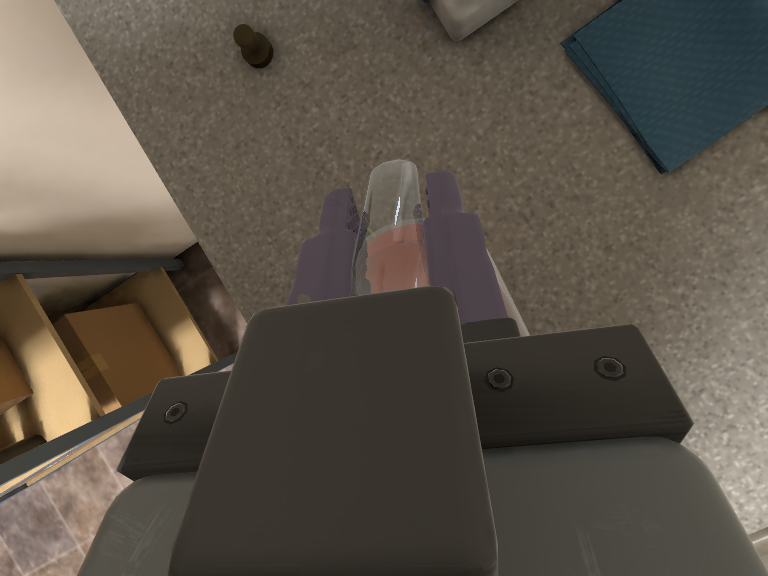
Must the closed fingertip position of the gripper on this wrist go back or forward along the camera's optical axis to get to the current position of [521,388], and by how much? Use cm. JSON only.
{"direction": "back", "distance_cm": 8.9}

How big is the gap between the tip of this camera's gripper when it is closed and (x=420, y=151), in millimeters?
203

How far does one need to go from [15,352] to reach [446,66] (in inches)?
40.43

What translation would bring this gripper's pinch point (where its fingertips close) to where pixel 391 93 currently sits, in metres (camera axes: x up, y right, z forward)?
(0.135, 0.002, 0.181)

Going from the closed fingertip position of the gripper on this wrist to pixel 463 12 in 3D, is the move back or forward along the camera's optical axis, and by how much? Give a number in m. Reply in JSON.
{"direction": "forward", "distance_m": 0.133}

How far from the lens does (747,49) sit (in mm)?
289

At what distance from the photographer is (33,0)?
432 millimetres

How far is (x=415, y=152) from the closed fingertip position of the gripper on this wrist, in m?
0.203

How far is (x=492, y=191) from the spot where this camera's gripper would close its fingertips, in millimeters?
203

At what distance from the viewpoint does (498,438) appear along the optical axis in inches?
2.40

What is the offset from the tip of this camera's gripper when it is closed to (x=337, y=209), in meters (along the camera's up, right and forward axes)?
(-0.003, -0.020, -0.019)

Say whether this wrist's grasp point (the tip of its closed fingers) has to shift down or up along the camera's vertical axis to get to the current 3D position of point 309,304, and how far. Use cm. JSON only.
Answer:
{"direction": "down", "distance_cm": 3.2}

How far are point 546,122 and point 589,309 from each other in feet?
0.513

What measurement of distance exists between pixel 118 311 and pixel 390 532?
4.571 ft

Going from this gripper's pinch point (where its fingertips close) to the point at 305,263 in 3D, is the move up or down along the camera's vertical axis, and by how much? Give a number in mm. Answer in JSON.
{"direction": "down", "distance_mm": 23}

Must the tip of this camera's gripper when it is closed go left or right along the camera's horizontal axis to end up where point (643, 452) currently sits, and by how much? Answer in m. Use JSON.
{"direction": "right", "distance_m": 0.032}

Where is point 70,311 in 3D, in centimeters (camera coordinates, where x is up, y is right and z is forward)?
(-7.7, -102.7, 130.3)

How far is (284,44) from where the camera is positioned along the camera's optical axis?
346mm

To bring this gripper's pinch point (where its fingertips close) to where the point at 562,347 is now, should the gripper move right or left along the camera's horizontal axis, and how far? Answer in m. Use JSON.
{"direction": "right", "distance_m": 0.027}

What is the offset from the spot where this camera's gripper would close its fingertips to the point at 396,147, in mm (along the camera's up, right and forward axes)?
(90, 7, 184)
